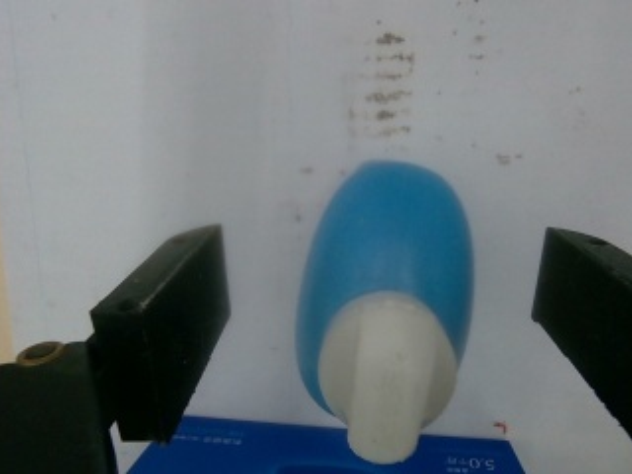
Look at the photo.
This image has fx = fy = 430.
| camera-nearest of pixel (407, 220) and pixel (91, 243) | pixel (407, 220) |
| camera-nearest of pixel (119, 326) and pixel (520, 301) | pixel (119, 326) |
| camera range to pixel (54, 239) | 30.7cm |
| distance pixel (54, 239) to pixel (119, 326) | 28.1cm |
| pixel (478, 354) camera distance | 28.9cm |
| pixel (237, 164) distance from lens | 28.4cm |
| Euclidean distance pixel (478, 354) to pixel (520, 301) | 4.6cm |
